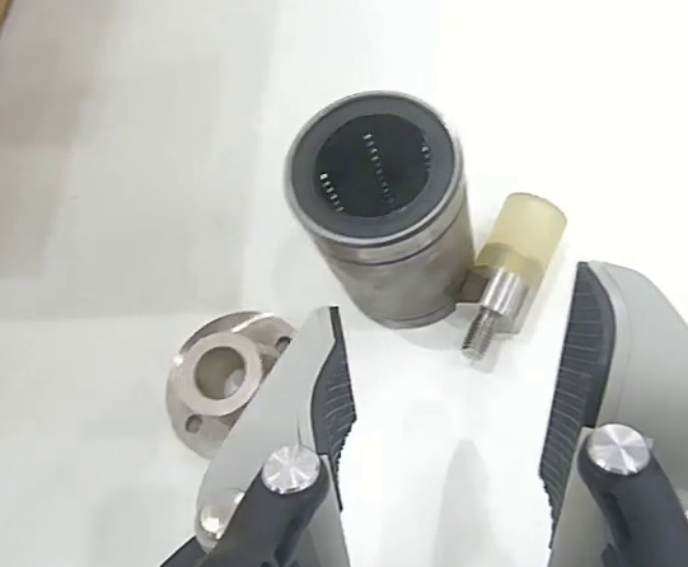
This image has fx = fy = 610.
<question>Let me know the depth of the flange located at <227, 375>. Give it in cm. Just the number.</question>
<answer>22.7</answer>
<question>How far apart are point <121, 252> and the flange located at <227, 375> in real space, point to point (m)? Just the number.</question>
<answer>0.084</answer>
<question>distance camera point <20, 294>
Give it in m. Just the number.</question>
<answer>0.282</answer>
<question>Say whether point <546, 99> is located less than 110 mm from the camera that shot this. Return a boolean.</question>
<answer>false</answer>
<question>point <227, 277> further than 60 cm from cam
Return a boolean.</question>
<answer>false</answer>
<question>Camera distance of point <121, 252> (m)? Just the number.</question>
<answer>0.276</answer>
